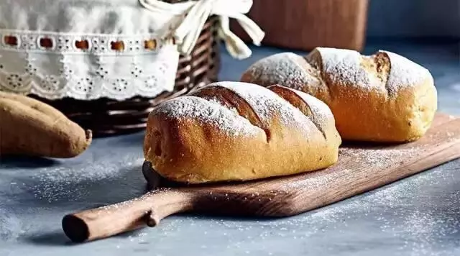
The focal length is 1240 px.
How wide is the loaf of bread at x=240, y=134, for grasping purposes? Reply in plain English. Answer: 8.1 cm wide.
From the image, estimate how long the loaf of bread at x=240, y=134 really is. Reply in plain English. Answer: 15.8 cm end to end.
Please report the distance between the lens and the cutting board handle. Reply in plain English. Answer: Roughly 94.5 cm.
